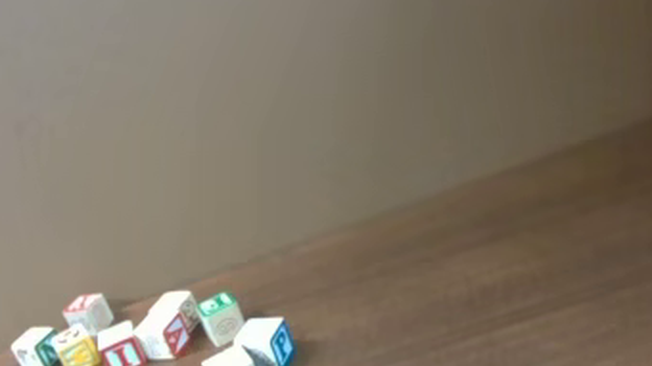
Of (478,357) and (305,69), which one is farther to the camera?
(305,69)

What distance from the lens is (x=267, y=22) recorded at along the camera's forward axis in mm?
582

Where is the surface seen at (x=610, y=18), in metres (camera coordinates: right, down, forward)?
(0.286, -0.164, 0.651)

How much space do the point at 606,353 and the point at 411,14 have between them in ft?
1.192

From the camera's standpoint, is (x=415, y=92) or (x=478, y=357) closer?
(x=478, y=357)

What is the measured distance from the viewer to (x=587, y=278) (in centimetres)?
45.0

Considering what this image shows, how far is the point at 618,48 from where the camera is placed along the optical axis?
0.662 meters

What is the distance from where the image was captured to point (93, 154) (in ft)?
1.906

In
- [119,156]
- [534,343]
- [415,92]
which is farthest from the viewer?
[415,92]

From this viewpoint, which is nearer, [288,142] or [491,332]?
[491,332]

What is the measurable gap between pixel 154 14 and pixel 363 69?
200mm

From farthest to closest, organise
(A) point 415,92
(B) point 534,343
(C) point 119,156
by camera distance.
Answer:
(A) point 415,92
(C) point 119,156
(B) point 534,343

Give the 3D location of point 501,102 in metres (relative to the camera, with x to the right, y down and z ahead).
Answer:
(0.178, -0.081, 0.652)

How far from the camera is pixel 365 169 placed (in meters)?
0.641

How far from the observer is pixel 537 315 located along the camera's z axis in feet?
1.401

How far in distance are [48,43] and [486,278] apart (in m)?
0.423

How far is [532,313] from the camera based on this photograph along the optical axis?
431mm

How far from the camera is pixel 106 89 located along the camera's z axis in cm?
56.8

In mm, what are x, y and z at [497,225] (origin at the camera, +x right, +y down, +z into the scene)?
(153, 39, 563)

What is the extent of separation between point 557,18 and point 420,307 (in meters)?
0.344

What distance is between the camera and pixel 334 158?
0.631m

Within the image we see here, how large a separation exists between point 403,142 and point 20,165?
0.371 metres

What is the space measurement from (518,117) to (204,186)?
0.331 meters
